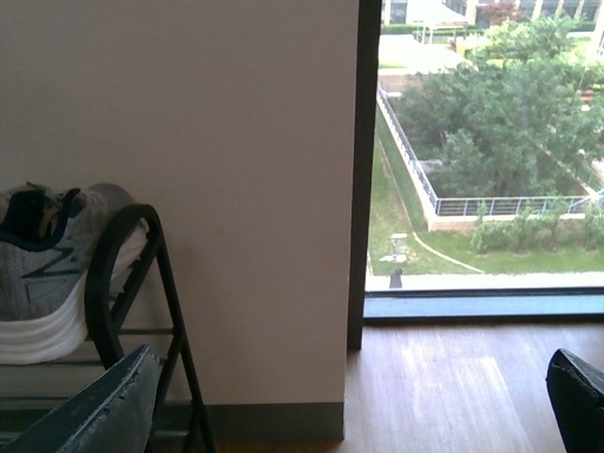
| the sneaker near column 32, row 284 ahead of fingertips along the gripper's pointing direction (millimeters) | 236 |
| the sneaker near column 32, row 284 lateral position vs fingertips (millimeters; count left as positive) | 236 |
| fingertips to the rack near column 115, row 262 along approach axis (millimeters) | 293 |
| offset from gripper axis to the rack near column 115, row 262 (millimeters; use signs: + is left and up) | (193, -151) |
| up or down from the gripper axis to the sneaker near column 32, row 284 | down |
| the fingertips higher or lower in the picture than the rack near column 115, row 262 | lower |
